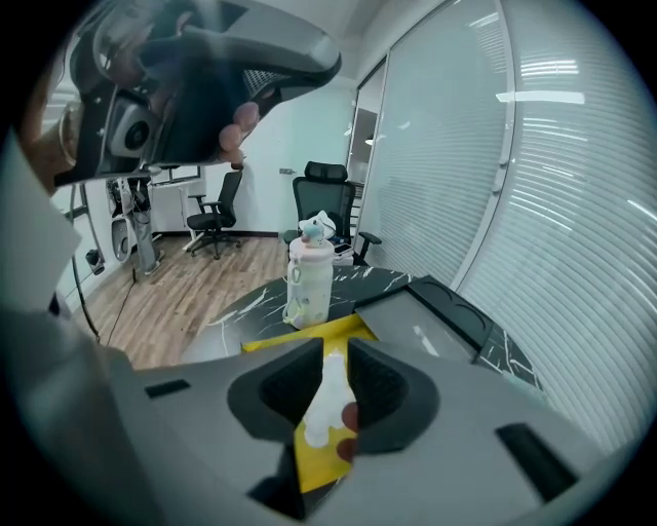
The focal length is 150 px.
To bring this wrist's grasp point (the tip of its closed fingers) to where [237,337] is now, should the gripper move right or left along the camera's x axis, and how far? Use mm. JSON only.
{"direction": "left", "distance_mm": 167}

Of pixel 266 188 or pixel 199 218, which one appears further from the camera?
pixel 266 188

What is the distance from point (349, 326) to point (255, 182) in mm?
2362

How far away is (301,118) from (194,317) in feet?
8.27

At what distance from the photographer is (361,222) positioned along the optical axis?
1.42 m

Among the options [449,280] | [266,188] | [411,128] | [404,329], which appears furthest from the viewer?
[266,188]

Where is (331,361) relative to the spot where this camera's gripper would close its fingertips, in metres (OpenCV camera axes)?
(0.005, 0.098, 0.101)

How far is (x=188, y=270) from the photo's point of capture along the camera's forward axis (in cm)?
137.2

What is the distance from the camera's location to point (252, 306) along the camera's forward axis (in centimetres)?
31.2

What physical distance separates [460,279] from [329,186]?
3.727 feet

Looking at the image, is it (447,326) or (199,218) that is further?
(199,218)

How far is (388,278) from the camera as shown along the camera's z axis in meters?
0.48

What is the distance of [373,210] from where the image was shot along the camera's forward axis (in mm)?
1202

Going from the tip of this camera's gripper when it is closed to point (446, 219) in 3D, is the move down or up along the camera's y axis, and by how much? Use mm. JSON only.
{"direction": "up", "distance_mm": 230}

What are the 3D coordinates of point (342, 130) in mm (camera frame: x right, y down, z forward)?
(135, -1779, 1751)

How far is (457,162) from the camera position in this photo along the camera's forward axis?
18.40 inches

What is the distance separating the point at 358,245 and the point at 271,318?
1302mm

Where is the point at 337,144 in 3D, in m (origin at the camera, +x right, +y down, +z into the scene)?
(0.065, -1.605, 1.836)

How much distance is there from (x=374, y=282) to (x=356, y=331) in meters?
0.20

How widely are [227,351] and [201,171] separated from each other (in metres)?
2.71

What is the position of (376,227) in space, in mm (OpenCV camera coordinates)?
(339, -256, 1158)

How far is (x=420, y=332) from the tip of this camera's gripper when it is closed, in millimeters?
218

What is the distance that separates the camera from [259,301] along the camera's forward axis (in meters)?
0.33

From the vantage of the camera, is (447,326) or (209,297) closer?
(447,326)

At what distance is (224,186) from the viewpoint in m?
1.72

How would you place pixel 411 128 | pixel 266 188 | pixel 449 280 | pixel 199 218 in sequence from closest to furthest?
pixel 449 280 → pixel 411 128 → pixel 199 218 → pixel 266 188

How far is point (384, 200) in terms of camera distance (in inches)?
40.81
